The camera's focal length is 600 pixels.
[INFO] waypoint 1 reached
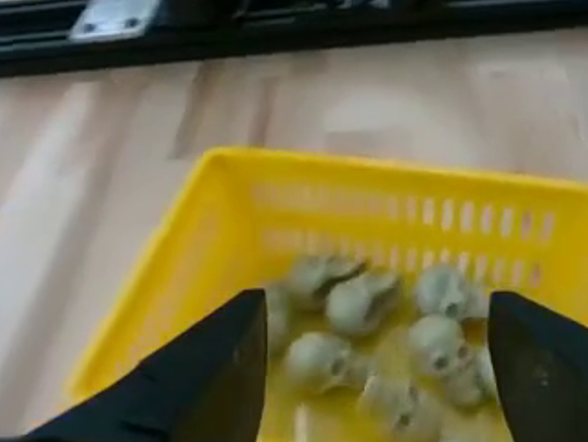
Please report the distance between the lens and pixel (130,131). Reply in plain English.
From the viewpoint of this photo, pixel (130,131) is 35.1 centimetres away.
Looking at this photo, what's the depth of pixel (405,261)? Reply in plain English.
In camera coordinates, pixel (405,261) has a depth of 23.8 centimetres.
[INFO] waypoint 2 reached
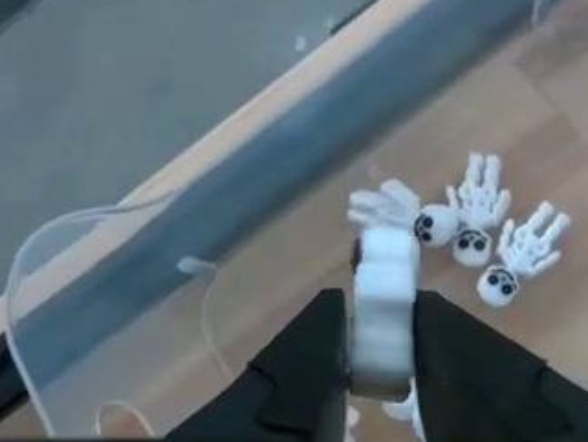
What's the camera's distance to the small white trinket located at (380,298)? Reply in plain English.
The small white trinket located at (380,298) appears at a camera distance of 10.0 centimetres.
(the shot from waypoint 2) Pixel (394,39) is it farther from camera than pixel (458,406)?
yep
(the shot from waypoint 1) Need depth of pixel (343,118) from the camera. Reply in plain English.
From the look of it, pixel (343,118) is 32.7 centimetres from the camera.
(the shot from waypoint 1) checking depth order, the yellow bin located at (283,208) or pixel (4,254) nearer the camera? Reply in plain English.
From the camera's viewpoint, the closer of the yellow bin located at (283,208) and pixel (4,254) is the yellow bin located at (283,208).
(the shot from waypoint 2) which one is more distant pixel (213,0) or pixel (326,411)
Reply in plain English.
Comparing pixel (213,0) with pixel (326,411), the object at greater depth is pixel (213,0).
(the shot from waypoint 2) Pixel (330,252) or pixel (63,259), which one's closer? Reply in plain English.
When pixel (63,259) and pixel (330,252) are compared by distance to the camera, the closer is pixel (63,259).
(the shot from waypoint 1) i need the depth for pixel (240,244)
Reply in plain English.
Along the camera's viewing axis, pixel (240,244) is 25.1 centimetres out.
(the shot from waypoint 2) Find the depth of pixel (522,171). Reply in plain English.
Measured from the camera, pixel (522,171) is 19.0 centimetres away.
